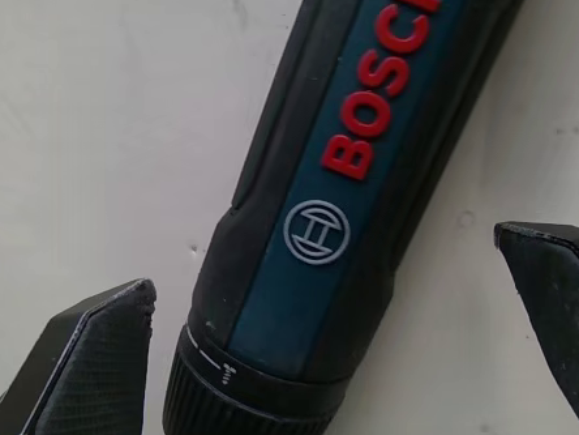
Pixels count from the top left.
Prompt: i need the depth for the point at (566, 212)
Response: I'd say 11.4 cm.

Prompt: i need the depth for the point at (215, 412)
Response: I'd say 10.0 cm.

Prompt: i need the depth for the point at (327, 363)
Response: I'd say 10.0 cm.

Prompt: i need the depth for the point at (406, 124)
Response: I'd say 8.8 cm.

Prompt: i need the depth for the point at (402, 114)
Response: I'd say 8.7 cm.

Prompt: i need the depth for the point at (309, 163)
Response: I'd say 9.1 cm.

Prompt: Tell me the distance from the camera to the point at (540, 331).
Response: Maybe 9.1 cm.

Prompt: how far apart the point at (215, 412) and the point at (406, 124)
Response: Around 6.6 cm.

